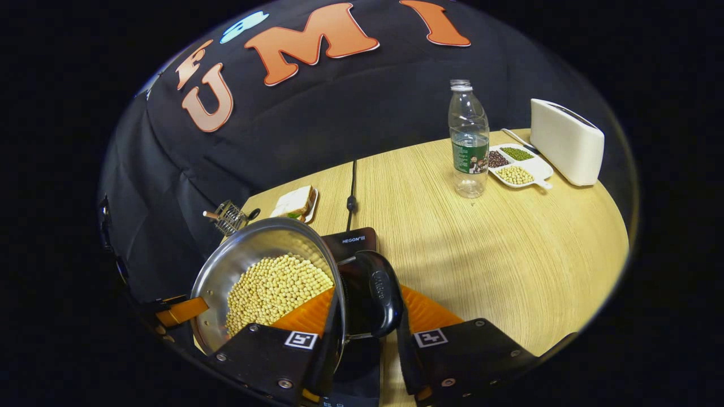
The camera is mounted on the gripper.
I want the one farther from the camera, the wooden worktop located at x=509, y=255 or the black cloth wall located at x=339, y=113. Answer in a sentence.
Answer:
Ranking the wooden worktop located at x=509, y=255 and the black cloth wall located at x=339, y=113 by depth, the farther comes out as the black cloth wall.
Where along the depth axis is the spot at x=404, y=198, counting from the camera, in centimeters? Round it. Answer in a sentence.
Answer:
The spot at x=404, y=198 has a depth from the camera of 33 centimeters.
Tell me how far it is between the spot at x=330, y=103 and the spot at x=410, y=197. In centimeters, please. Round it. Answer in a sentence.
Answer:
The spot at x=410, y=197 lies at a distance from the spot at x=330, y=103 of about 37 centimeters.
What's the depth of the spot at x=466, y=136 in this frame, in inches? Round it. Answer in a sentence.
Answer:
In this image, the depth of the spot at x=466, y=136 is roughly 8 inches.
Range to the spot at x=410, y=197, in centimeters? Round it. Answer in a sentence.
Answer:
The range from the camera to the spot at x=410, y=197 is 33 centimeters.
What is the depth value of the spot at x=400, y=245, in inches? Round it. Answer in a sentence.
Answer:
Relative to the camera, the spot at x=400, y=245 sits at a depth of 10 inches.
